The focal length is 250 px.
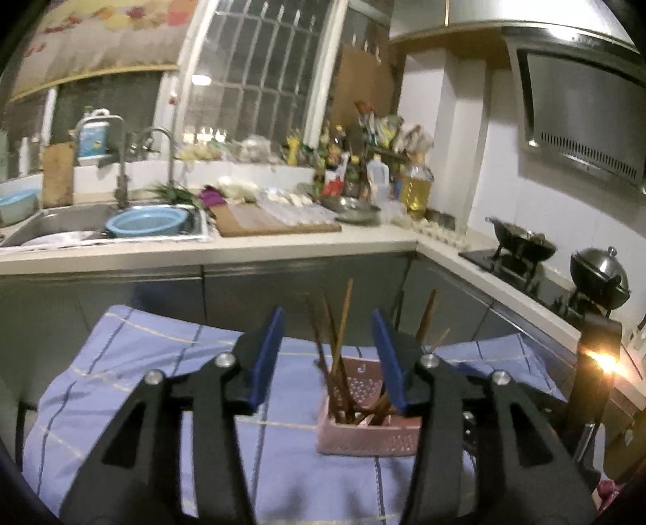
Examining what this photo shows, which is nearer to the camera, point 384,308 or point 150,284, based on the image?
point 150,284

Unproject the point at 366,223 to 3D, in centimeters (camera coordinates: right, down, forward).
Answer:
(15.7, -12.6, 97.9)

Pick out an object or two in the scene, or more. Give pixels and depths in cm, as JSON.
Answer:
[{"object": "blue checked cloth", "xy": [133, 364], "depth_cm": 29.2}]

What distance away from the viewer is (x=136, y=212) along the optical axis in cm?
64.2

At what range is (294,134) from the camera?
1103 mm

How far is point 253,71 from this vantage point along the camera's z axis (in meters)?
1.005

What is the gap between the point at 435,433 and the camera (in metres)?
0.050

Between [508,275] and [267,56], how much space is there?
1.524m

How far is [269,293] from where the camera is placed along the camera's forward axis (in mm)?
675

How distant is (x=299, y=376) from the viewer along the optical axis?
0.388 metres

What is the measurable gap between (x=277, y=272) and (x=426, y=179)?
0.799 m

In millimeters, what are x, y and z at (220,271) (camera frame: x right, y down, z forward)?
(-265, 40, 584)

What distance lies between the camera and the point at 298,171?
1.135m

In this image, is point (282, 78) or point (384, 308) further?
point (282, 78)

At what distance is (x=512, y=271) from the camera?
753mm

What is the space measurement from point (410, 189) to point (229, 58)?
1135 millimetres

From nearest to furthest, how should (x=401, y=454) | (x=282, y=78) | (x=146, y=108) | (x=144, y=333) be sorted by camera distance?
(x=401, y=454) < (x=144, y=333) < (x=146, y=108) < (x=282, y=78)

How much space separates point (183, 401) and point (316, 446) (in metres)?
0.293
